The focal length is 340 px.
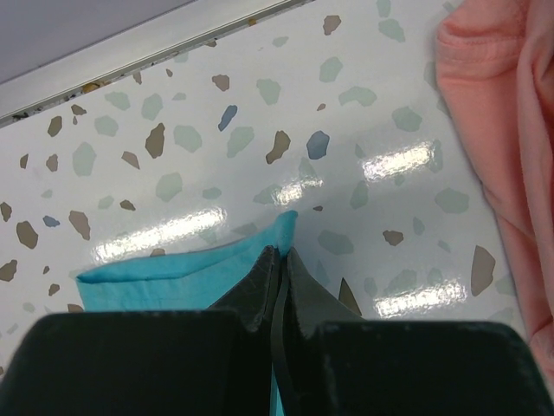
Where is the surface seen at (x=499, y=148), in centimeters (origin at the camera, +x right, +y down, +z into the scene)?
(10.5, -3.2, 16.5)

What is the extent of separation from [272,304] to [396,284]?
0.414 ft

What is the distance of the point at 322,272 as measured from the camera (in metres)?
0.197

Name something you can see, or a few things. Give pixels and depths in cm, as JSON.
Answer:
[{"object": "salmon-pink shirt", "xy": [503, 113], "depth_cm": 16.4}, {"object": "turquoise cloth", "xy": [164, 286], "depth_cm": 21.0}]

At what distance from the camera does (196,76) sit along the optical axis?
19.4 cm

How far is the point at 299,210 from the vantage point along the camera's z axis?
0.194 m

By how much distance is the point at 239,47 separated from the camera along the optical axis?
18.9 centimetres

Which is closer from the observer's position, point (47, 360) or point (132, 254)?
point (47, 360)

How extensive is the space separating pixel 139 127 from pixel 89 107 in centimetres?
3.5

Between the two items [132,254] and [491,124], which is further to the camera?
[132,254]

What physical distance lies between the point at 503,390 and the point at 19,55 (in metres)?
0.275

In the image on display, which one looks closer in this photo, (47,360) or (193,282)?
(47,360)

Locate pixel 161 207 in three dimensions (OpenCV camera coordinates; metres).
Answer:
(-0.074, -0.004, 0.206)

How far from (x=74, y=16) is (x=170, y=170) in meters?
0.099

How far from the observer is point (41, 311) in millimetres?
227

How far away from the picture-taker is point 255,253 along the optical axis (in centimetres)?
19.7

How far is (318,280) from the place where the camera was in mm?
198

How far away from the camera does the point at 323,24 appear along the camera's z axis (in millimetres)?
181
